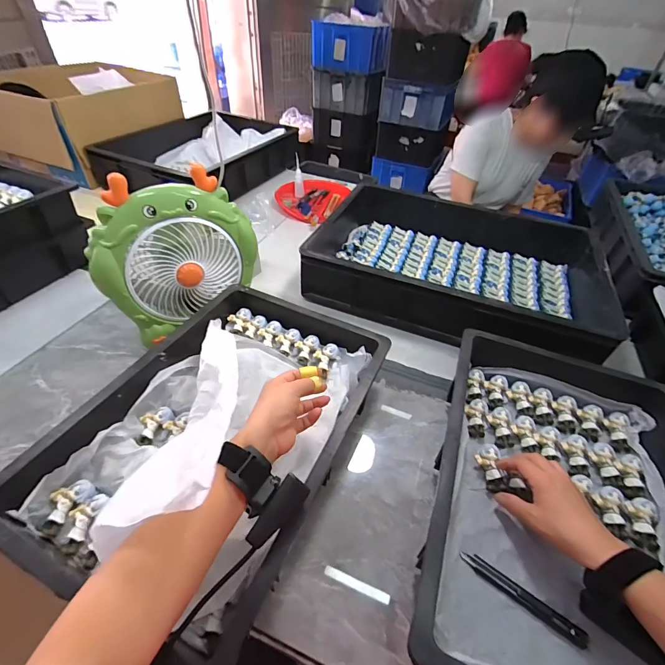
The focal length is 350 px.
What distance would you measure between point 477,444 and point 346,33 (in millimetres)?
2181

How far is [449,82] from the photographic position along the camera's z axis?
1610mm

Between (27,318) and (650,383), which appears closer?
(650,383)

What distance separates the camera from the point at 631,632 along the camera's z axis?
1.031 ft

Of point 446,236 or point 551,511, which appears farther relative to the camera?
point 446,236

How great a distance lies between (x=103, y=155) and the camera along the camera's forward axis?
39.91 inches

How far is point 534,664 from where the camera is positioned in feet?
1.111

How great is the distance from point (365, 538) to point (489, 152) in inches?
44.03

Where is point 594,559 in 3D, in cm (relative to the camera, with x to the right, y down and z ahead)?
(24.8, 21.4, 32.7)

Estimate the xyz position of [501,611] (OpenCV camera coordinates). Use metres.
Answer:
(0.179, 0.295, 0.367)

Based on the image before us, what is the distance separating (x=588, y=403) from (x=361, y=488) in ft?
1.213

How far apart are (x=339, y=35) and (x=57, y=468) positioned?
2.291 m

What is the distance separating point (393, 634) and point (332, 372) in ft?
1.094

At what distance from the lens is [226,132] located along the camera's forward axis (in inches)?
50.35

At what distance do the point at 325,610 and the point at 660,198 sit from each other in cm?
109.4

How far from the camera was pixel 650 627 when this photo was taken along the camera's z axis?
296 mm

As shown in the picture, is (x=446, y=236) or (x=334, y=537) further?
(x=446, y=236)

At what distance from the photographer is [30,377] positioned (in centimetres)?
56.6

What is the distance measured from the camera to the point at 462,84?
83.27 inches

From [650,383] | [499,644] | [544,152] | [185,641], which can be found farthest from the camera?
[544,152]

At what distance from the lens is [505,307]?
582 mm

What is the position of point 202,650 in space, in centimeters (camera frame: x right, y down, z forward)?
(-11.9, 29.0, 31.5)

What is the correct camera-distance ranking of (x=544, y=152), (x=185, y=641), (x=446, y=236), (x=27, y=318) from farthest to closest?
1. (x=544, y=152)
2. (x=446, y=236)
3. (x=27, y=318)
4. (x=185, y=641)
